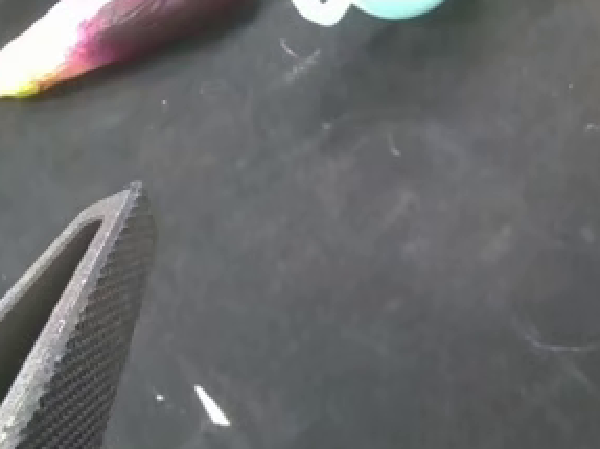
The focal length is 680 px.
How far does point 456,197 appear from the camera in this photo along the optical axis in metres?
0.282

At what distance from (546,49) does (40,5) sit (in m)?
0.296

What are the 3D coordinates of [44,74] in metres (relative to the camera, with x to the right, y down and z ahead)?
(-0.133, -0.079, 0.369)

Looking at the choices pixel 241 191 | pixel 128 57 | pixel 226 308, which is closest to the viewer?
pixel 226 308

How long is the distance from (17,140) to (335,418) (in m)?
0.237

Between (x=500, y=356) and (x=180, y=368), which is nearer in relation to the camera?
(x=500, y=356)

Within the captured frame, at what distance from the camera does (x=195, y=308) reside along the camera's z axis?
0.980 feet

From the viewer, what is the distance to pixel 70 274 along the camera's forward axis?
114 mm

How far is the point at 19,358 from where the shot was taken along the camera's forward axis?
0.101 metres

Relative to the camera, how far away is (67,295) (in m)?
0.108

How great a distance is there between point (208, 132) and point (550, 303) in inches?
7.14

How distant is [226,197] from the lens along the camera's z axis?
1.045 feet

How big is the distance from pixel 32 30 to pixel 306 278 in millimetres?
209

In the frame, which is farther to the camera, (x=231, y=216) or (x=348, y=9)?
(x=348, y=9)

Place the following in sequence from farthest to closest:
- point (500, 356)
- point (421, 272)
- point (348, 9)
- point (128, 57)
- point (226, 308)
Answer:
1. point (128, 57)
2. point (348, 9)
3. point (226, 308)
4. point (421, 272)
5. point (500, 356)

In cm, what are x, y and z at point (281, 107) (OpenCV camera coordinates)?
(-0.8, -5.6, 33.1)

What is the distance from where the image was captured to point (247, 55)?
35.3cm

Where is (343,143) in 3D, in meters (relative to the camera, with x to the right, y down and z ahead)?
(0.021, -0.037, 0.311)

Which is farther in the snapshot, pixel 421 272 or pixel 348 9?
pixel 348 9

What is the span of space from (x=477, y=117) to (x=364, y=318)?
0.335 feet

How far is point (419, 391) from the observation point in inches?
9.95

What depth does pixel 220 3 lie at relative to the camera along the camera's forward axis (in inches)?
14.06

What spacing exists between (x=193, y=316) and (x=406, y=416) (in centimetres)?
10.3
